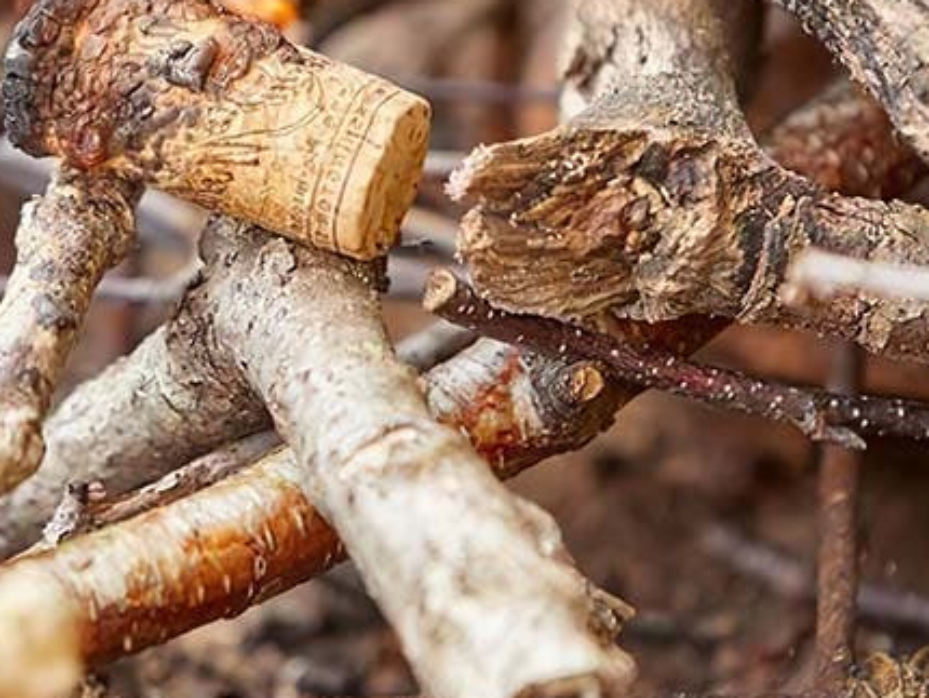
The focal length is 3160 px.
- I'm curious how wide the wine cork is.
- About 1.9 cm across.
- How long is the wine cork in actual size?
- close to 4.4 cm
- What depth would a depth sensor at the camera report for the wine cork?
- Depth: 32.3 cm.
